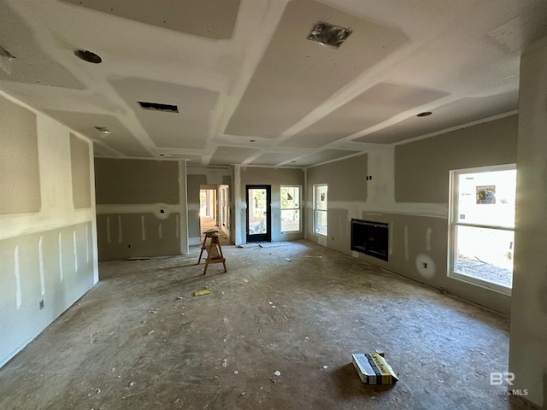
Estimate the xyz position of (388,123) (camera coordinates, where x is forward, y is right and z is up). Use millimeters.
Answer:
(3121, 1565, 1112)

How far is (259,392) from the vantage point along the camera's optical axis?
1.74 meters

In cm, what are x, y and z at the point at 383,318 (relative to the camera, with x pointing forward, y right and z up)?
(281, 135, -139)

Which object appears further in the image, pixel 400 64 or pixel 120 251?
pixel 120 251

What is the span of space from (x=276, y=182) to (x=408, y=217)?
168 inches

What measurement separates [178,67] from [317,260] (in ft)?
15.4

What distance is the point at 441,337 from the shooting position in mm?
2404

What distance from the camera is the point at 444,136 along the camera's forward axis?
354 cm

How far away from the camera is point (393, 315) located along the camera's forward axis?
9.41 feet

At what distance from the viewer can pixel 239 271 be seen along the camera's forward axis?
462cm

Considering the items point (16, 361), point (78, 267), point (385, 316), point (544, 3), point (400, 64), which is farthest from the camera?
point (78, 267)

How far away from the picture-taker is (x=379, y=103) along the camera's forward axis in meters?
2.44

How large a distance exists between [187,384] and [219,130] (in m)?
2.97

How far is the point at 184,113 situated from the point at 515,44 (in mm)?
2873

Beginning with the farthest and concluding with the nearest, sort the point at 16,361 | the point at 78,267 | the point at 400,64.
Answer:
the point at 78,267 → the point at 16,361 → the point at 400,64

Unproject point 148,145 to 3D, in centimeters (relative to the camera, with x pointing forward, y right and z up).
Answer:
(436, -238, 113)

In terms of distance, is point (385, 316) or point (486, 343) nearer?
point (486, 343)

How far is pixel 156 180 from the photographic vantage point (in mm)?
5832

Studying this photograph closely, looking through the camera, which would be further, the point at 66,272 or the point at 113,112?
the point at 66,272

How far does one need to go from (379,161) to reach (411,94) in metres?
2.75

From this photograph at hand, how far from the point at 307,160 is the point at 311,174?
1.28 metres

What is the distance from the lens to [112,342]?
2359 millimetres

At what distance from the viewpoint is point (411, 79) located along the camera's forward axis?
6.35 feet
